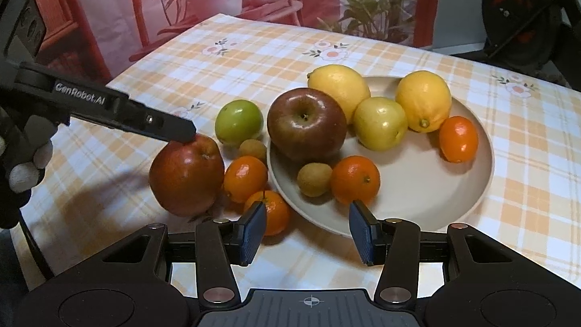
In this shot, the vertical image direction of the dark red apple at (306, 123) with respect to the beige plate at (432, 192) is up.
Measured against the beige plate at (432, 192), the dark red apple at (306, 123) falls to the left in the image.
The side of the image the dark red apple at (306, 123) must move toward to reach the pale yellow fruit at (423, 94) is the right.
